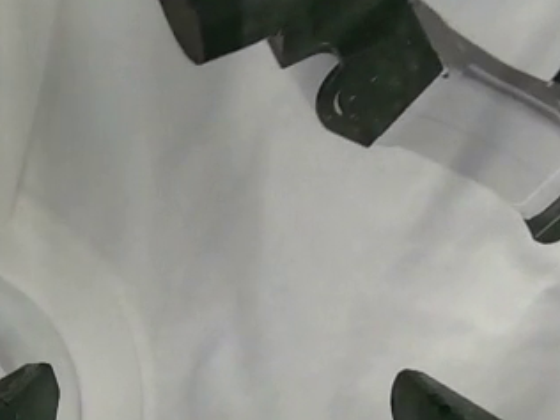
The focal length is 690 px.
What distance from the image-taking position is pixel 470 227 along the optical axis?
0.249 meters

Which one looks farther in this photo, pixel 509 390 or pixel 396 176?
pixel 509 390

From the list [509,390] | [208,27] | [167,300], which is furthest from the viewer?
[509,390]

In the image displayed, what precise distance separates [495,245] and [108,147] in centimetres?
13.9

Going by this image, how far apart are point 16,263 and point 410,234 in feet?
0.433

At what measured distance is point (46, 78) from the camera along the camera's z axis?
0.661ft

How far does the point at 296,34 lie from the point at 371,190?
0.057m

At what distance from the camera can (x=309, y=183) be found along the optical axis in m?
0.230

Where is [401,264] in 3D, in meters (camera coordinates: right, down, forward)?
(0.042, 0.020, 0.246)

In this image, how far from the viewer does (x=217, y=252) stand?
0.749 feet

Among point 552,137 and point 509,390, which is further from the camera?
point 509,390

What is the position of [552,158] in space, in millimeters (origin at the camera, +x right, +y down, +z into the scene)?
(94, -17, 250)

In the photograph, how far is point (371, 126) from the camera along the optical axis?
0.230 metres

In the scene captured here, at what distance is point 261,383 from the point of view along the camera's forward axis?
0.246 m

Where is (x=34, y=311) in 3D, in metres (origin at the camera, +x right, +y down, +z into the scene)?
(-0.080, 0.033, 0.218)

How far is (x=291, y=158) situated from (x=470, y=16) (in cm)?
7.1

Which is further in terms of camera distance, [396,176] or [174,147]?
[396,176]

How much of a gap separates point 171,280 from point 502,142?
4.77 inches

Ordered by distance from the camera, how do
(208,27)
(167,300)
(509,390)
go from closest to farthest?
(208,27) → (167,300) → (509,390)

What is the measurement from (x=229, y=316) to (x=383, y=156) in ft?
0.243

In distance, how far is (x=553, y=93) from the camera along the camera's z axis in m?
0.243

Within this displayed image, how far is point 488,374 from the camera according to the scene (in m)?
0.269

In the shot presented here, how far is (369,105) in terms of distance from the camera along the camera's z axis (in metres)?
0.227
